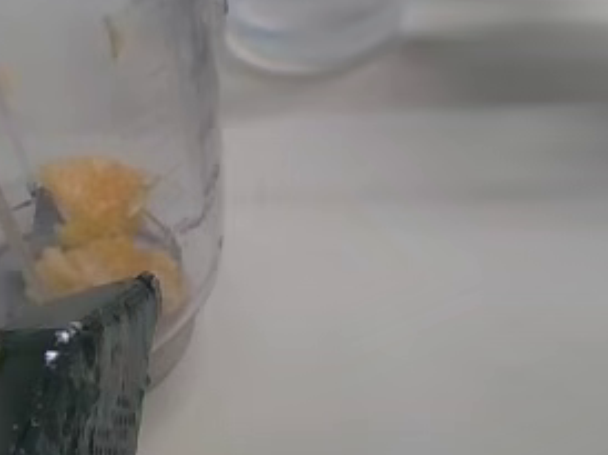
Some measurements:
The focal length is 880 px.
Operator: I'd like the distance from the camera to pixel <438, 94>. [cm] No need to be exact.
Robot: 36 cm
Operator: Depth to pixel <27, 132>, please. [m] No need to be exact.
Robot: 0.17 m
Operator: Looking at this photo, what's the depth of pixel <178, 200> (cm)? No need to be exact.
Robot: 23 cm
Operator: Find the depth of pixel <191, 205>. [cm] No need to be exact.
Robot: 23 cm
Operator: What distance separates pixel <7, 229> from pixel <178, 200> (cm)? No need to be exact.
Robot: 5 cm
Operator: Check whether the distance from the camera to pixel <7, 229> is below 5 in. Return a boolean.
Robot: False
